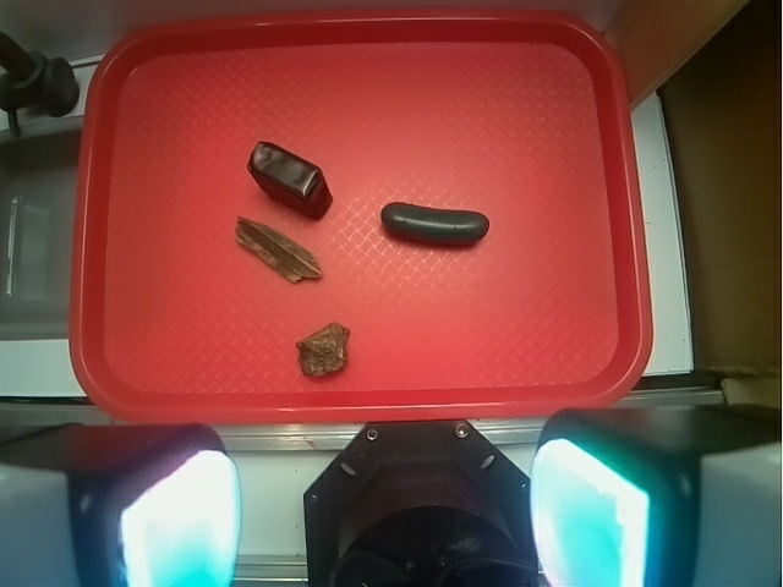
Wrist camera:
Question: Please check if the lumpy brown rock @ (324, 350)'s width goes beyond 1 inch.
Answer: Yes

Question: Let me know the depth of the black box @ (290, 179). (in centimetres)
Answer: That's 25.9 centimetres.

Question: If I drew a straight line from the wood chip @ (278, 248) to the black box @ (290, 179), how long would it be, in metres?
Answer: Around 0.051 metres.

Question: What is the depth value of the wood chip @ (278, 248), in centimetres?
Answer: About 28.6 centimetres.

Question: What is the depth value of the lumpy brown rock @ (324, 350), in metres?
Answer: Somewhere near 0.269 metres.

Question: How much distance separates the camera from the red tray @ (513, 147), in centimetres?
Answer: 29.9 centimetres or so.

